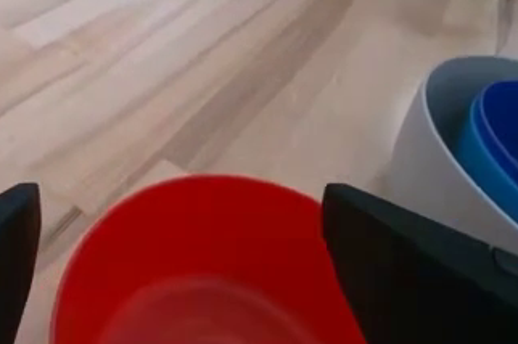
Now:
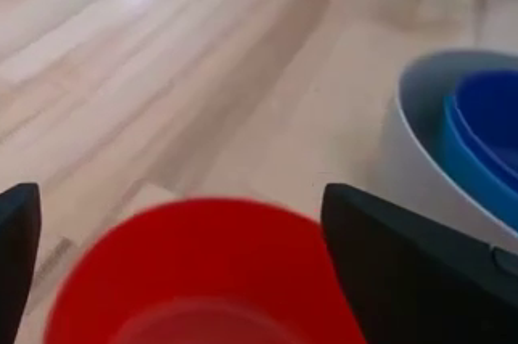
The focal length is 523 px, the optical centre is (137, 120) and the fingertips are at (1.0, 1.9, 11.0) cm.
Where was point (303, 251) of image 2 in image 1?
[307, 235]
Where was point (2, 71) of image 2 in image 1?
[22, 34]
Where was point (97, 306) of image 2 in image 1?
[106, 276]
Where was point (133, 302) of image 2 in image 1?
[140, 276]
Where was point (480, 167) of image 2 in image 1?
[499, 172]
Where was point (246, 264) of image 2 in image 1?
[256, 244]
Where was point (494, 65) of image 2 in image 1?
out of view
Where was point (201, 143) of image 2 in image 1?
[218, 124]
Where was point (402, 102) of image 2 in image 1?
[428, 101]
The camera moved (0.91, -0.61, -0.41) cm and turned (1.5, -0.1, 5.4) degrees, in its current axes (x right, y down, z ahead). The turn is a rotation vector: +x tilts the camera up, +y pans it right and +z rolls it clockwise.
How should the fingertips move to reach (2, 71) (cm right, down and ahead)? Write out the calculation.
Same point in image 1: (22, 34)
Lens distortion: small
With the camera's turn undone = (22, 34) rotated by (-1.5, 0.1, -5.4) degrees = (16, 59)
Parallax in x = 16 - 2 = 14 px
Pixels from centre = 16 - 137 = -121 px
Depth = (focal length * move right - pixels from centre * move ahead) / parallax = (523 * 0.91 - (-121) * (-0.41)) / 14 = (475.93 - 49.61) / 14 = 426.32 / 14 = 30.5 cm
Right of the camera = (x - centre x) * depth / focal length = (2 - 137) * 30.5 / 523 = -7.9 cm
Down from the camera = (y - centre y) * depth / focal length = (71 - 120) * 30.5 / 523 = -2.9 cm
From the fingertips = (right, down, depth) - fingertips = (-7.9, -2.9, 30.5) - (1.0, 1.9, 11.0) = (-8.9, -4.8, 19.5) cm
If I closed now, would that point be between the fingertips? no
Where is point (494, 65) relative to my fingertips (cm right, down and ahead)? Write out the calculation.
Same point in image 1: out of view, so can't triangulate
Estimated depth: about 27.4 cm
Right of the camera: about 18.9 cm
Down from the camera: about -2.9 cm
From the fingertips = (right, down, depth) - fingertips = (18.9, -2.9, 27.4) - (1.0, 1.9, 11.0) = (17.9, -4.8, 16.4) cm
If I closed now, would that point be between the fingertips? no
